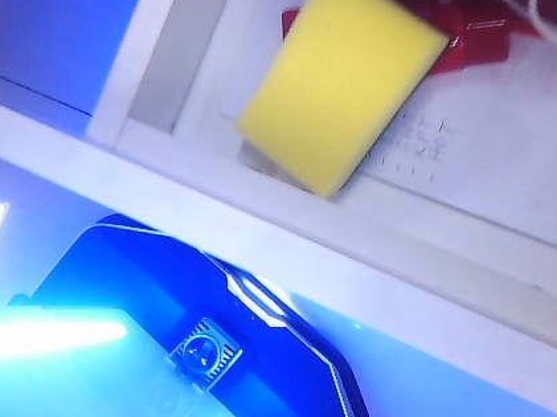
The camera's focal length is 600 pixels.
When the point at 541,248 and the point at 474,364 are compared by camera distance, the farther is the point at 541,248.
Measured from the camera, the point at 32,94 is 1.040 m away.
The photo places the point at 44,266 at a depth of 1.012 m.
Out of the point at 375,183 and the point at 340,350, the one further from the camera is the point at 340,350.
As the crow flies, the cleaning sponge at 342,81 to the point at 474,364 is 0.164 m.
